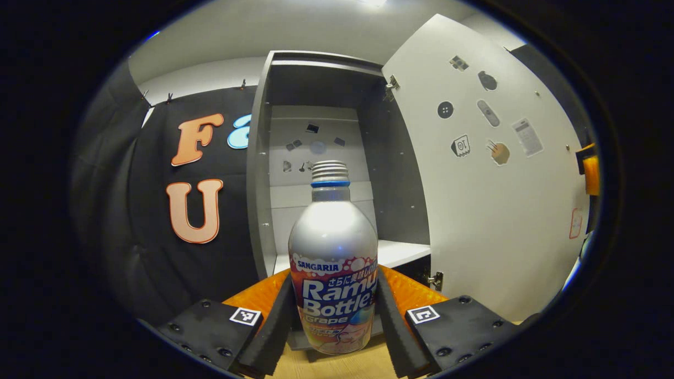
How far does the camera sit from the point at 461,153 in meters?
0.254

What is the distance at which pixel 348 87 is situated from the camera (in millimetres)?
513

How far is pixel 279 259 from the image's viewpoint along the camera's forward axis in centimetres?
41.5

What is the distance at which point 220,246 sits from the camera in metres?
0.564

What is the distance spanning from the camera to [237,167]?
65.7 centimetres

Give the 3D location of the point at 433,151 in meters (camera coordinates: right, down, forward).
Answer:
(0.202, -0.089, 0.323)

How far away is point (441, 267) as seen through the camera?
287mm

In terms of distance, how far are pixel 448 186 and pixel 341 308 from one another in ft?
1.014

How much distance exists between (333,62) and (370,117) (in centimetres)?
26.3

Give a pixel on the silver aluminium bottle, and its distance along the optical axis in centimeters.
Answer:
(334, 263), 8.7 centimeters

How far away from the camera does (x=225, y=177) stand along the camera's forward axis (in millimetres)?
632

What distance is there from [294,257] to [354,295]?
1.78 inches

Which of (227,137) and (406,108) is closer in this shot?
(406,108)

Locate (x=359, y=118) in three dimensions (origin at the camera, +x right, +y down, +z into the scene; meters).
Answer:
(0.093, -0.332, 0.670)

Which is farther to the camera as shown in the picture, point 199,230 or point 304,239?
point 199,230

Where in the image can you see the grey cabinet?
[312,152]

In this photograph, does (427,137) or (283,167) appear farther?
(283,167)

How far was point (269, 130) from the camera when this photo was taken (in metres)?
0.561

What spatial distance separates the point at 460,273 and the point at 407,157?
33.0cm
